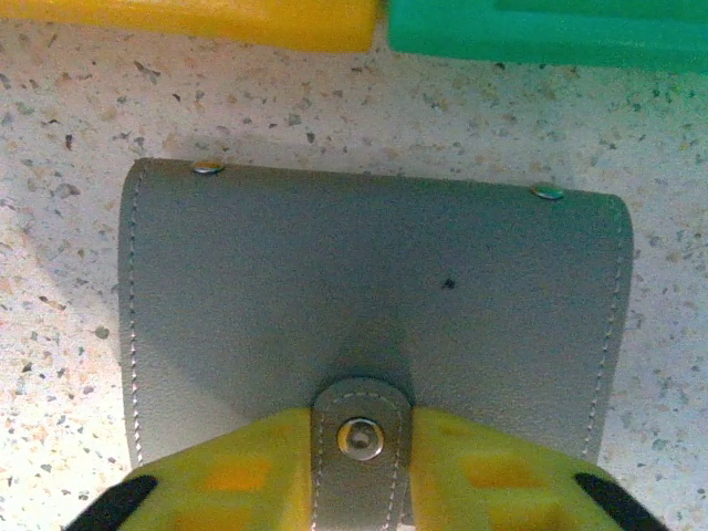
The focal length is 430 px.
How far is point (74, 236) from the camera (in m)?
0.108
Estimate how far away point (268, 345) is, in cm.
8.7
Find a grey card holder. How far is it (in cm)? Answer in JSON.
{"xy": [273, 284], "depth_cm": 8.6}
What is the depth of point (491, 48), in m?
0.070
